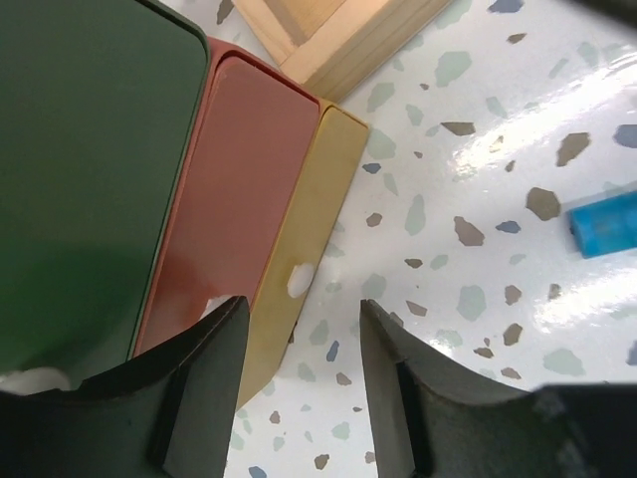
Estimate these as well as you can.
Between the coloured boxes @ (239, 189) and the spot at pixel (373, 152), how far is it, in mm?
126
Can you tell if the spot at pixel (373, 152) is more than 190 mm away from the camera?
Yes
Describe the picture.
A close view past a black gripper shows coloured box-like objects lined up side by side on a shiny white speckled surface, with a wooden piece and a blue item nearby.
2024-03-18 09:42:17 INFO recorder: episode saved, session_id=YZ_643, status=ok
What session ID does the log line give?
YZ_643
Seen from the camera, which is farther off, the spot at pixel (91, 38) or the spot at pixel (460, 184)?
spot at pixel (460, 184)
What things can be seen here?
There are green, red and yellow box-like objects, part of a wooden object, a blue object, and two black gripper fingers on a speckled surface.
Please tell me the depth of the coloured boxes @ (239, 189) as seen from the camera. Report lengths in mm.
131
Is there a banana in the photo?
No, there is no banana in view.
